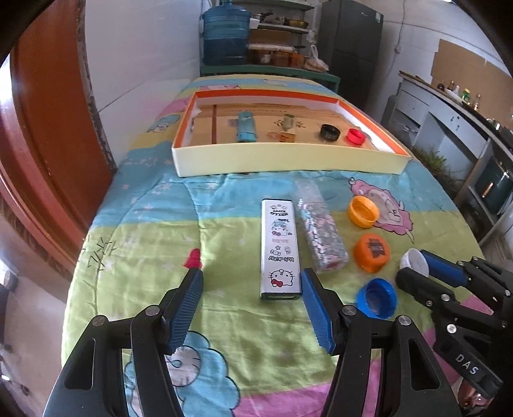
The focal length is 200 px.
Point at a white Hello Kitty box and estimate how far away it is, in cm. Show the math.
Position in the image: (280, 258)
Opposite edges: (261, 249), (297, 249)
Apparent size = 297 − 261 = 36 px
Physical size ≈ 2.5 cm
Distance from the camera = focal length × physical size / apparent size = 200 × 2.5 / 36 = 13.9 cm
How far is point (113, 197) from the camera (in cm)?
16.6
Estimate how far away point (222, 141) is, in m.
0.231
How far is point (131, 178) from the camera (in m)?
0.185
